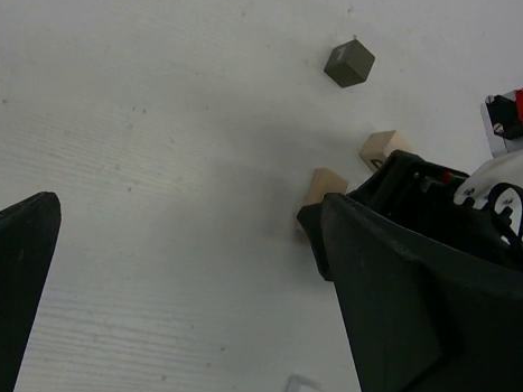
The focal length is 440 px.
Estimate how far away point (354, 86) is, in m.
0.431
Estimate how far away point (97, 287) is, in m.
0.301
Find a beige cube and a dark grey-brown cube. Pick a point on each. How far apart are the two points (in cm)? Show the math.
Beige cube: pixel (380, 145), depth: about 41.1 cm
Dark grey-brown cube: pixel (351, 63), depth: about 39.2 cm
Gap in the image plane: about 8.1 cm
Depth gap = 41.1 - 39.2 = 1.9 cm
Straight-line distance = sqrt(gap in the image plane^2 + depth gap^2) = sqrt(8.1^2 + 1.9^2) = 8.3 cm
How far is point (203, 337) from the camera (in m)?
0.334
